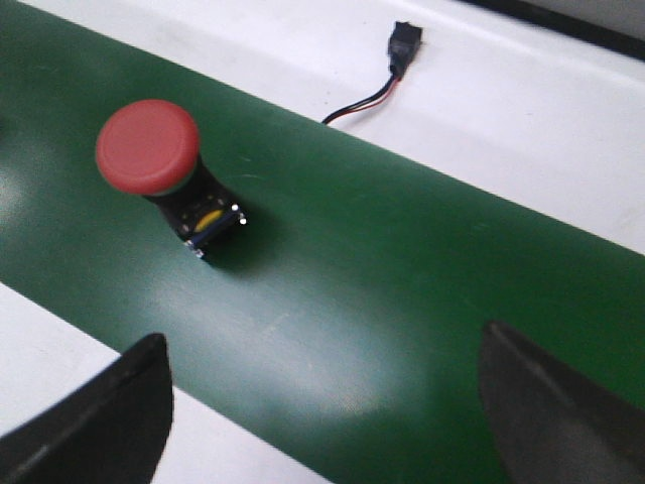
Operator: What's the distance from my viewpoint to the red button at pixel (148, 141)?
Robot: The distance from the camera to the red button at pixel (148, 141) comes out to 16.5 cm.
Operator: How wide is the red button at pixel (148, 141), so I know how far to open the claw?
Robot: The span of the red button at pixel (148, 141) from edge to edge is 3.3 cm.
